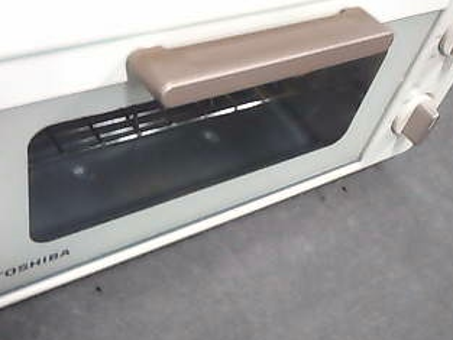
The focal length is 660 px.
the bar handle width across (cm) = 2.4
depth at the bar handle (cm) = 26.5
